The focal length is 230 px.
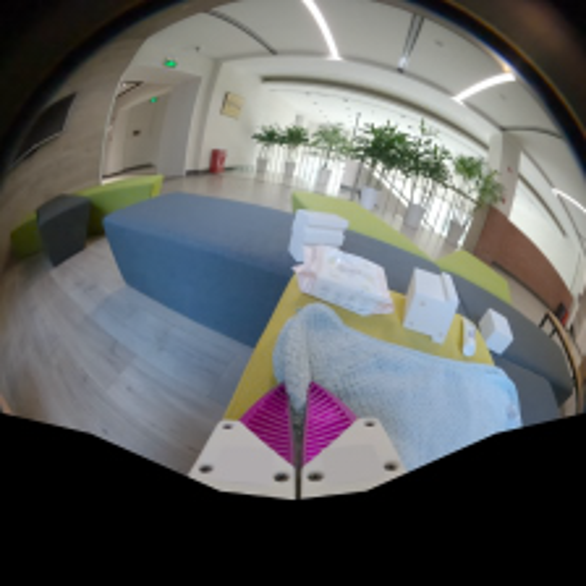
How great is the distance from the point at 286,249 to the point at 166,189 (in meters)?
3.421

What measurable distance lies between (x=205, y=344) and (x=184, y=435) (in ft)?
1.130

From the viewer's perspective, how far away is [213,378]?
0.642 meters

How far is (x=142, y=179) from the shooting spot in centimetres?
139.8

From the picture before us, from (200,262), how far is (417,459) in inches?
24.36

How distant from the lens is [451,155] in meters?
2.604

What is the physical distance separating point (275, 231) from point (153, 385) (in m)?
0.615

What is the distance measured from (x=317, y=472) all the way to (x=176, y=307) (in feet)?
2.824

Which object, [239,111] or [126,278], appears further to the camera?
[239,111]

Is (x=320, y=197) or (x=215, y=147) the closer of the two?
(x=320, y=197)

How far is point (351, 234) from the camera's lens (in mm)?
803

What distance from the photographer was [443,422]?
159mm

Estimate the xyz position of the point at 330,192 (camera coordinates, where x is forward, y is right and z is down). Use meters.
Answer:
(4.856, 0.858, -2.294)

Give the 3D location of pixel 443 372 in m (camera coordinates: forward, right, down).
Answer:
(0.214, 0.176, 0.094)

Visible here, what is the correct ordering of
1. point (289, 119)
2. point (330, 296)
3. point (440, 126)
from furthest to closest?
1. point (289, 119)
2. point (440, 126)
3. point (330, 296)

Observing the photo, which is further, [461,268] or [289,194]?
[289,194]

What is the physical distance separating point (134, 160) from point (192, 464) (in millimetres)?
8239

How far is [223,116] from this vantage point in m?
3.885

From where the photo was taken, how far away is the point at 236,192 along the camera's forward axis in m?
3.201

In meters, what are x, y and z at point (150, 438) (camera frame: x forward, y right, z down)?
(0.414, -0.379, 0.386)

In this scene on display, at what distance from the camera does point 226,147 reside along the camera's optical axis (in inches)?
182.63

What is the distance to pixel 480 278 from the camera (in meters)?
0.884

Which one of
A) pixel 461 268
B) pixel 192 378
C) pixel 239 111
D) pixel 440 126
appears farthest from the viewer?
pixel 239 111
